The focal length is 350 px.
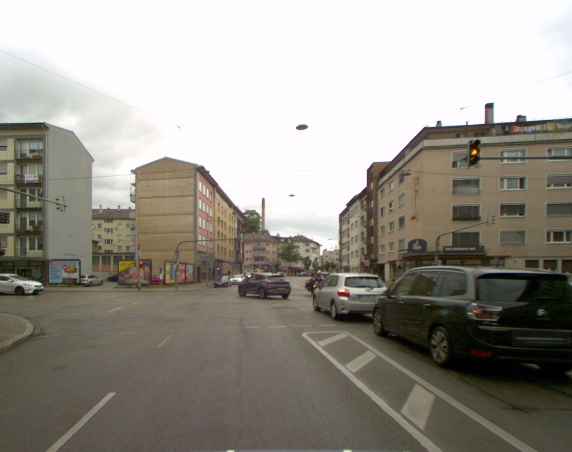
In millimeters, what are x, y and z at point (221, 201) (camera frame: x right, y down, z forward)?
(-13447, -4832, 69547)

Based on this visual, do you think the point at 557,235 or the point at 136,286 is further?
the point at 557,235

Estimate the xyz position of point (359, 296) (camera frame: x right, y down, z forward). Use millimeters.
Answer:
(2069, 2113, 10444)

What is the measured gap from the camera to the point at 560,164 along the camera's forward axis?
41.4 meters

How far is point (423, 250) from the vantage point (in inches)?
1525

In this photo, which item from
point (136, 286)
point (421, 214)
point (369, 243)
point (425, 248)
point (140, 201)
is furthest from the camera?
point (369, 243)

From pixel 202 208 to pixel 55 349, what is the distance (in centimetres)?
4887

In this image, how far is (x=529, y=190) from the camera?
40.9 m

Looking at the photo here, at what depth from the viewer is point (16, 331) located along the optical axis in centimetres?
910

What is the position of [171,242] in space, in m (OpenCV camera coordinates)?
(-18.30, 2.54, 52.21)

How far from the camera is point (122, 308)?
15.1m

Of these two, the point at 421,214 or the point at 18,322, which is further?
the point at 421,214

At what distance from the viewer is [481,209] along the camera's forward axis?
40658mm

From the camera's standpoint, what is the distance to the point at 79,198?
140ft

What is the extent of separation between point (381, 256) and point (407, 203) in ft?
39.6

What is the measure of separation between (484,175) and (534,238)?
815cm

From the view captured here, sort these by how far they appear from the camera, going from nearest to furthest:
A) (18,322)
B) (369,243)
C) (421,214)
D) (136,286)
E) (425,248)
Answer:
(18,322), (136,286), (425,248), (421,214), (369,243)

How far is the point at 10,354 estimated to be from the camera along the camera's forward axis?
22.0ft

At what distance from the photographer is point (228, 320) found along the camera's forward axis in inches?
445

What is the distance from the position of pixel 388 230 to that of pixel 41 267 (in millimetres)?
45321

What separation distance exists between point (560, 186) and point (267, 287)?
36429 millimetres

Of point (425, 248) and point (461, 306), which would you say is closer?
point (461, 306)

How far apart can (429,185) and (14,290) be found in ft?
130
